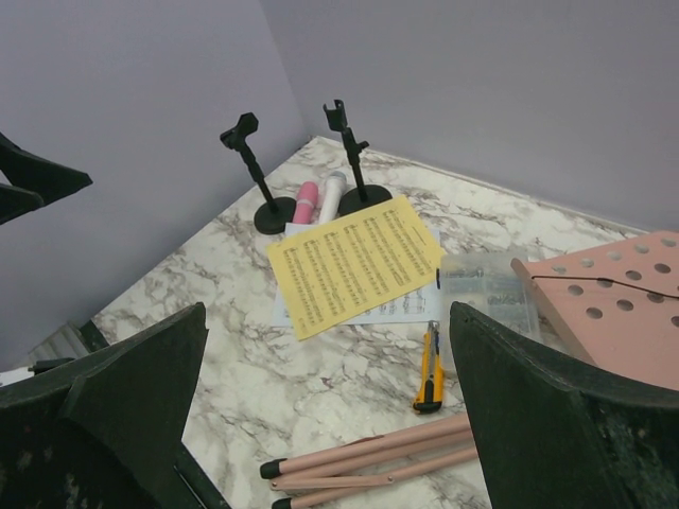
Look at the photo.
camera depth of pixel x=278, y=122 (cm) ... 108
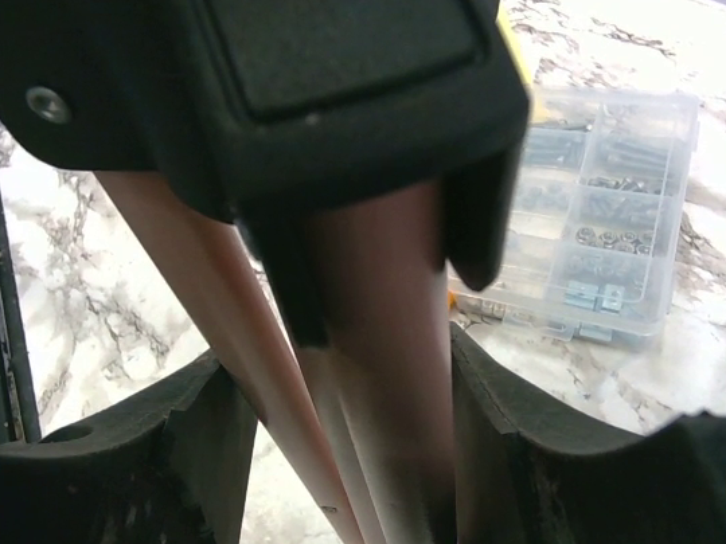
camera depth of pixel x=335, y=540 (cm) ... 32
